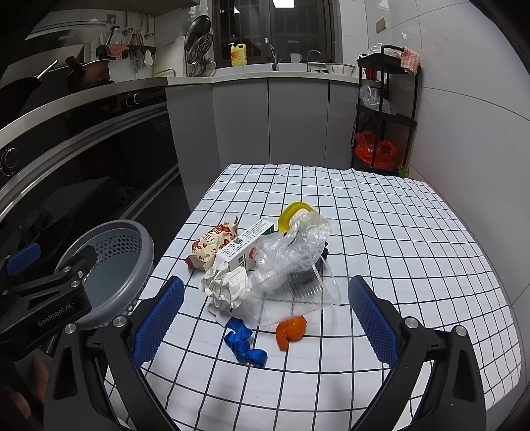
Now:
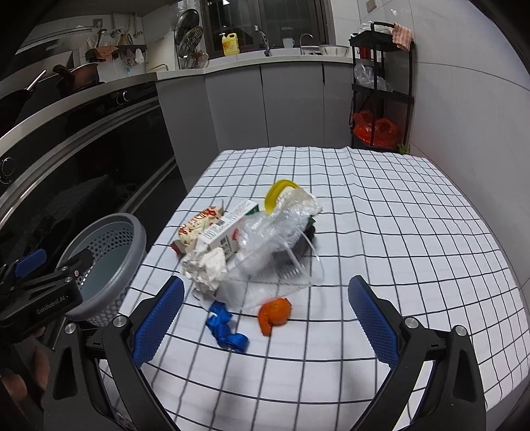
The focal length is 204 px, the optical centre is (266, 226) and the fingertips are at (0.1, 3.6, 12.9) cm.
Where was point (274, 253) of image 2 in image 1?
[291, 273]
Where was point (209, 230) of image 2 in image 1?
[227, 247]
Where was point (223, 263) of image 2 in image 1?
[247, 283]
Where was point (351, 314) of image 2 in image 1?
[360, 330]
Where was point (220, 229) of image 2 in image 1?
[239, 247]
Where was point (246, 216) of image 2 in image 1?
[263, 236]
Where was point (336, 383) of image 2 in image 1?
[349, 392]
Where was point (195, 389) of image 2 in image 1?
[213, 402]
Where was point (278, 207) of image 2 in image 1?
[294, 229]
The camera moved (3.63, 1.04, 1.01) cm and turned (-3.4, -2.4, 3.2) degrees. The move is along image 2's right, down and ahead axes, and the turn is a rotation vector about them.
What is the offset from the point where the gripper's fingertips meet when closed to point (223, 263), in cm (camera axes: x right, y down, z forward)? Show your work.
Same point in image 1: (247, 283)
Lens distortion: small
With the camera's turn undone = (247, 283) rotated by (3.4, 2.4, -3.2) degrees = (259, 271)
Parallax in x = 259 - 223 = 36 px
Pixels from centre = 259 - 266 = -7 px
Depth = (focal length · move right - pixels from centre · move ahead) / parallax = (204 · 3.63 - (-7) · 1.01) / 36 = (740.52 - (-7.07)) / 36 = 747.59 / 36 = 20.8 cm
Right of the camera = (x - centre x) · depth / focal length = (223 - 266) · 20.8 / 204 = -4.4 cm
Down from the camera = (y - centre y) · depth / focal length = (263 - 226) · 20.8 / 204 = 3.8 cm
Offset = (right, down, depth) - fingertips = (-4.4, 3.8, 20.8) - (0.1, 3.6, 12.9) = (-4.5, 0.2, 7.9) cm
Between the fingers? no
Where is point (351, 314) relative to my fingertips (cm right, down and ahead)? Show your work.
Same point in image 1: (360, 330)
Lens distortion: too large to triangulate
Estimated depth ≈ 20.4 cm
Right of the camera ≈ 9.8 cm
Down from the camera ≈ 10.2 cm
Offset = (right, down, depth) - fingertips = (9.8, 10.2, 20.4) - (0.1, 3.6, 12.9) = (9.7, 6.6, 7.5) cm
Between the fingers? no
